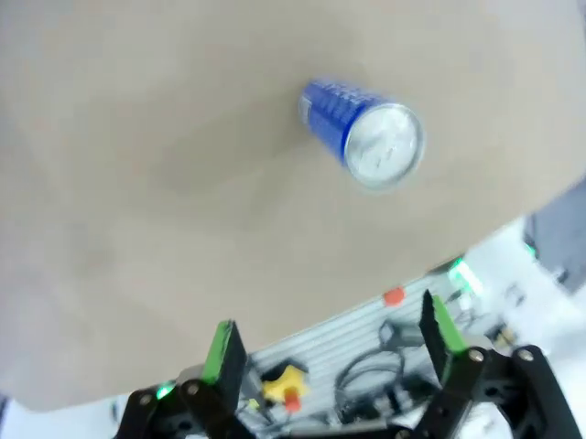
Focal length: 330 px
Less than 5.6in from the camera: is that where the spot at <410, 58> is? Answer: no
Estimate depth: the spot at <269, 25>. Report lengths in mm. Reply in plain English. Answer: The z-distance from the camera to the spot at <269, 25> is 241mm.
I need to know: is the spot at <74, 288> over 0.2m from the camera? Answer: yes
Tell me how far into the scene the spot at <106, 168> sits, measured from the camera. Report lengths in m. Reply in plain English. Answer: The spot at <106, 168> has a depth from the camera of 0.276m.
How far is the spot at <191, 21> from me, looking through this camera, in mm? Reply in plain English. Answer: Along the camera's viewing axis, the spot at <191, 21> is 225mm out.
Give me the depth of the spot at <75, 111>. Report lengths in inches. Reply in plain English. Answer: The spot at <75, 111> appears at a camera distance of 9.4in.
